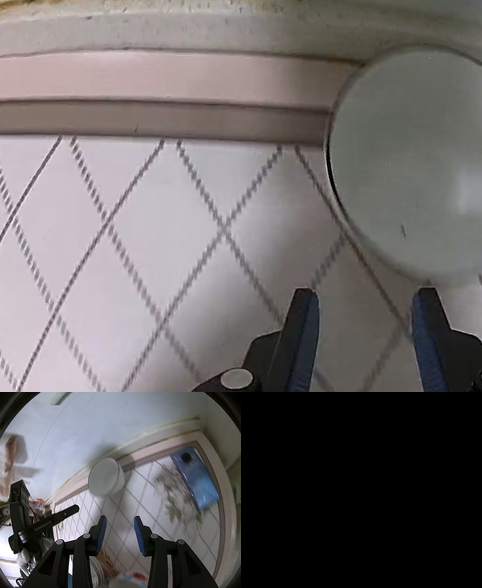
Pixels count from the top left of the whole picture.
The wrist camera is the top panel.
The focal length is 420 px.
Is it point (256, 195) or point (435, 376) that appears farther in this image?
point (256, 195)

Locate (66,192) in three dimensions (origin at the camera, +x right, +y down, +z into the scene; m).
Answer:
(-0.102, -0.001, 0.226)

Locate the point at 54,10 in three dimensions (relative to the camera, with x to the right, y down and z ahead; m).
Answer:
(-0.120, -0.107, 0.217)

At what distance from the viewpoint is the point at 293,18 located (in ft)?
0.683

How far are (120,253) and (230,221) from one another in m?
0.064

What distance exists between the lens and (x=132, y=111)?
23.2 centimetres

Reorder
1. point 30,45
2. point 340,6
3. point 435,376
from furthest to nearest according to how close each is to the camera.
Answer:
point 30,45
point 340,6
point 435,376

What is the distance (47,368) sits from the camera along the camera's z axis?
0.213m

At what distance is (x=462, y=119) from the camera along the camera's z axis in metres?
0.182

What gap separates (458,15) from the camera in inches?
7.87

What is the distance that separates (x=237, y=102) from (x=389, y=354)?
165mm

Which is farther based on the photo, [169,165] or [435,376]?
[169,165]

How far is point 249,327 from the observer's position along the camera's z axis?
0.702 feet

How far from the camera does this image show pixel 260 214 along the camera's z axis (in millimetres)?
222

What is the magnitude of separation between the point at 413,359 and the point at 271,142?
147mm

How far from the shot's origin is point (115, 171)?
0.227m

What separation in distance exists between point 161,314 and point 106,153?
0.305 ft
